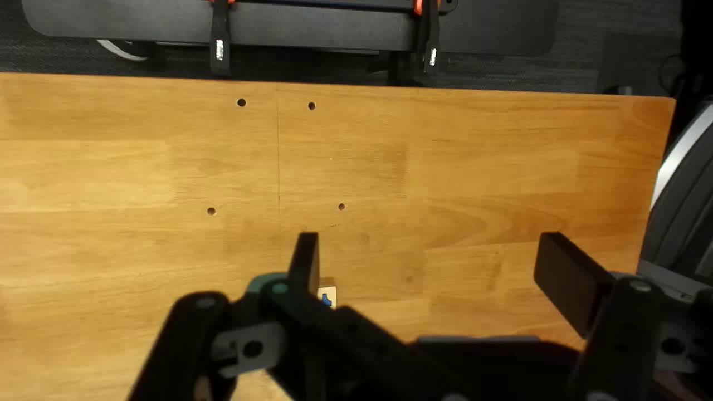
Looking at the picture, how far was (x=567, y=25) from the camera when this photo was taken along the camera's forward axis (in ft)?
4.644

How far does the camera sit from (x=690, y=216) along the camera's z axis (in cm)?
76.4

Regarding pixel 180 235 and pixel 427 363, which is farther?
pixel 180 235

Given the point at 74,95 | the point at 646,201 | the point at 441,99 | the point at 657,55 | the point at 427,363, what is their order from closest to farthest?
the point at 427,363, the point at 74,95, the point at 441,99, the point at 646,201, the point at 657,55

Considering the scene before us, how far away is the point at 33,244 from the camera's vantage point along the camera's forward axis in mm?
452

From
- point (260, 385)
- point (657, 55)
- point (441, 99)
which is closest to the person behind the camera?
point (441, 99)

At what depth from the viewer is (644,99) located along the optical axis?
59.4cm

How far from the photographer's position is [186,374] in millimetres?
82

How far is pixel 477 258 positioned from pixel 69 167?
20.52 inches

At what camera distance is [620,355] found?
0.082 meters

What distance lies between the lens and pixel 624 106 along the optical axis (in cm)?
58.8

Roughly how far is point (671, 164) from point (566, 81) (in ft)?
2.710

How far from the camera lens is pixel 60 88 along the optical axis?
0.421 m

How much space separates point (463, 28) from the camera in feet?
1.808

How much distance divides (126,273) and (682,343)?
0.519 metres

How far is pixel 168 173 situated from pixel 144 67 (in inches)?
31.57

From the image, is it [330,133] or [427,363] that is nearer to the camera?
[427,363]

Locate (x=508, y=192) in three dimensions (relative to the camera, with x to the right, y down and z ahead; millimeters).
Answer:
(213, -13, 579)

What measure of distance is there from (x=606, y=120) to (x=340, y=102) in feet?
1.279

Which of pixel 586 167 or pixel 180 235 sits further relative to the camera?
pixel 586 167

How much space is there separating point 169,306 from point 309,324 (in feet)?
1.569

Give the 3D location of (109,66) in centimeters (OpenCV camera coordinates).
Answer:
(-66.0, -36.1, 108.5)

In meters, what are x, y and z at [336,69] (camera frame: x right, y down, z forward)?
(-0.063, -0.377, 1.156)
